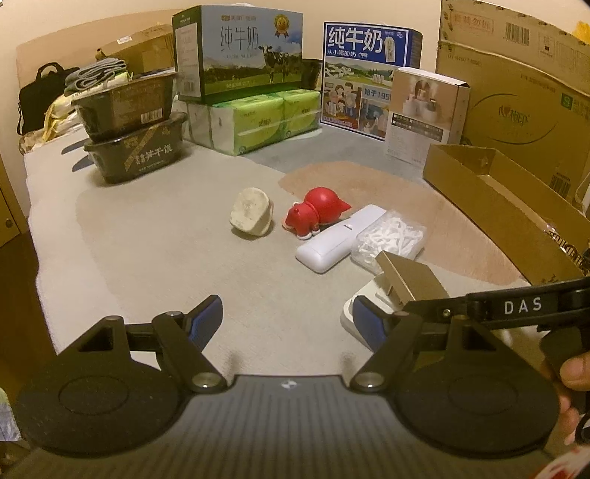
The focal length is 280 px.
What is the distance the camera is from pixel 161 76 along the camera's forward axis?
0.366 m

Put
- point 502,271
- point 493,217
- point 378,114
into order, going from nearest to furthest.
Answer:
1. point 502,271
2. point 493,217
3. point 378,114

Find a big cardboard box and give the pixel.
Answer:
(520, 93)

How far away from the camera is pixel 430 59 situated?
60.0cm

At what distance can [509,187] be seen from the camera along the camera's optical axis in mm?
439

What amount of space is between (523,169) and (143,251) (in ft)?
2.111

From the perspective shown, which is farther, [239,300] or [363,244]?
[363,244]

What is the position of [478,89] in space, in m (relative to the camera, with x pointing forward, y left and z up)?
(0.423, -0.387, 0.308)

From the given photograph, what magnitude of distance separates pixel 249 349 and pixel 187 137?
0.507 metres

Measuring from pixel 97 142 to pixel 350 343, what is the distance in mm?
473

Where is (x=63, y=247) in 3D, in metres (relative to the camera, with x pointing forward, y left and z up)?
(0.275, 0.306, -0.013)

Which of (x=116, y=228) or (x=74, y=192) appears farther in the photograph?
(x=74, y=192)

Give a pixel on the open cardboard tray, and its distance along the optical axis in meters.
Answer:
(494, 205), 0.301 meters

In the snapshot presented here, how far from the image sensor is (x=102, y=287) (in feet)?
0.770

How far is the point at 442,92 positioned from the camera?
1.260 ft

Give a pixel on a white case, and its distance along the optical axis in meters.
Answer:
(331, 242), 0.279 meters

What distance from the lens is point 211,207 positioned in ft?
1.152

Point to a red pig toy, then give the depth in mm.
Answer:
(317, 212), 304 mm

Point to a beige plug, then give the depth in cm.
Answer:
(251,216), 29.5 cm

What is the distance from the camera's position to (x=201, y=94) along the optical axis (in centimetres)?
44.0

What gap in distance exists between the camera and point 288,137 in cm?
56.6

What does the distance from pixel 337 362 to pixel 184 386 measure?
16.0 cm
